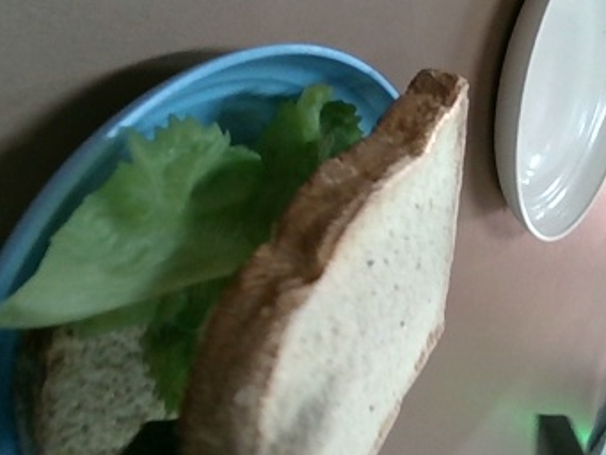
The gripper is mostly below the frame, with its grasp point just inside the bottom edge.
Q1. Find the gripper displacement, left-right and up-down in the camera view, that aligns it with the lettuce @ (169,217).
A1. left 4.8 cm and up 5.2 cm

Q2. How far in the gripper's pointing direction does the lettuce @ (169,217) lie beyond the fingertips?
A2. approx. 1.0 cm

